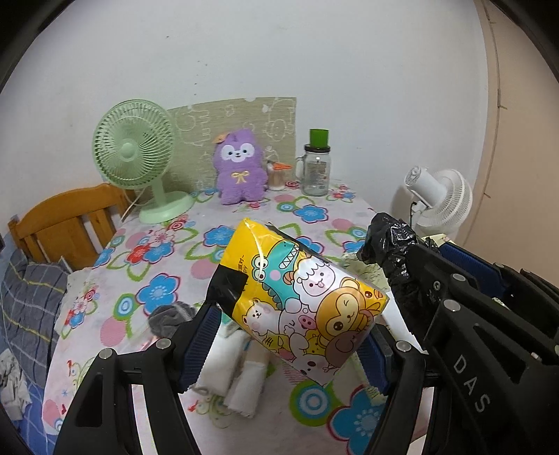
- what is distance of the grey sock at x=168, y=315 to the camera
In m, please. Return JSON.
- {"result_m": 0.214}
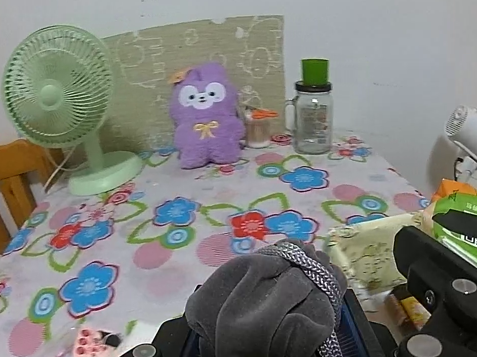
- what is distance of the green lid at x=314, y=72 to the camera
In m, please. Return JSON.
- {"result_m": 0.529}
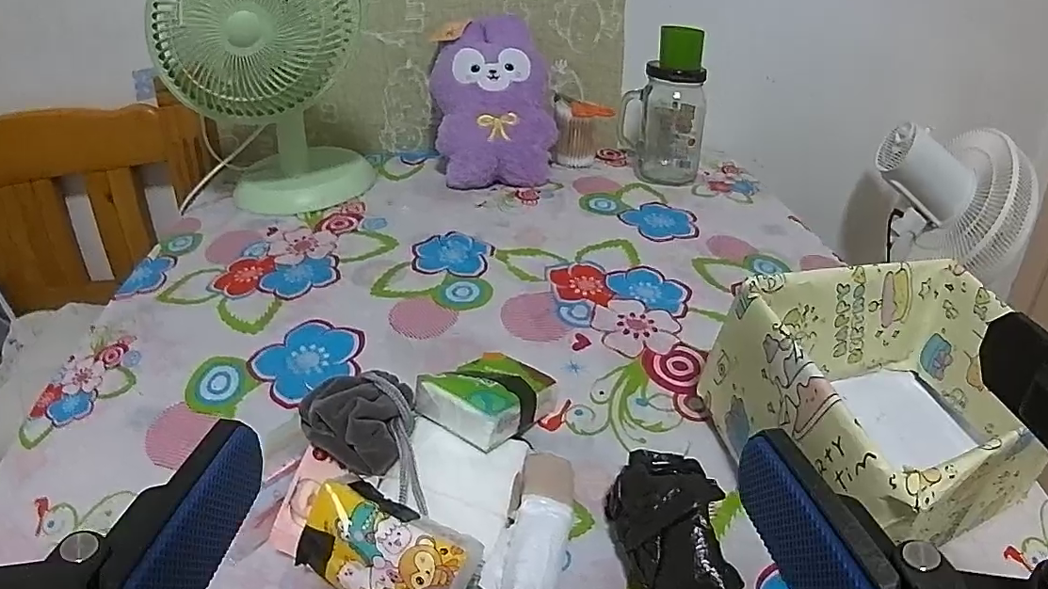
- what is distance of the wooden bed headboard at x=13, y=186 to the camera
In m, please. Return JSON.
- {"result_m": 0.678}
